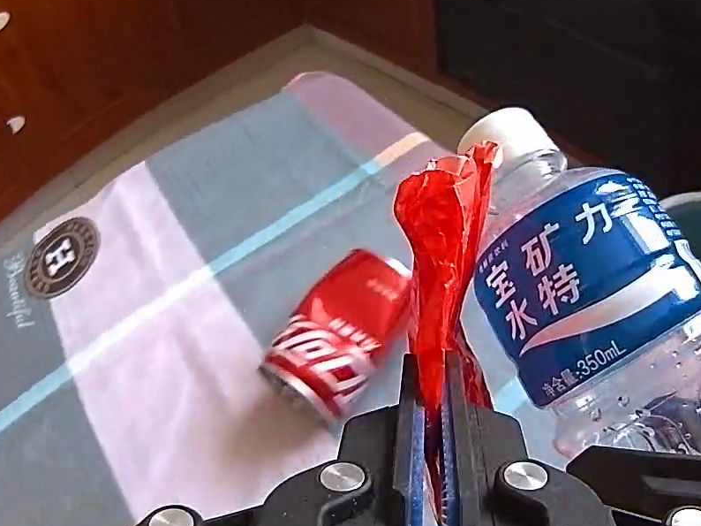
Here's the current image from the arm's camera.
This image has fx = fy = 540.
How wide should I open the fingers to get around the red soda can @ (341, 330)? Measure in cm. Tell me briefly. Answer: For the red soda can @ (341, 330), the width is 5.4 cm.
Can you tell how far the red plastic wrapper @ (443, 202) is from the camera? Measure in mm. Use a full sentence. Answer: The red plastic wrapper @ (443, 202) appears at a camera distance of 117 mm.
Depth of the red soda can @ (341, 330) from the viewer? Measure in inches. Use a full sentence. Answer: The distance between the lens and the red soda can @ (341, 330) is 11.3 in.
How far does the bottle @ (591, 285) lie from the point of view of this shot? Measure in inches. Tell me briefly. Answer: The depth of the bottle @ (591, 285) is 5.3 in.
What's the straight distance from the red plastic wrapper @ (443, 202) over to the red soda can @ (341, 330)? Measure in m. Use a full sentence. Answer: The straight-line distance between the red plastic wrapper @ (443, 202) and the red soda can @ (341, 330) is 0.187 m.
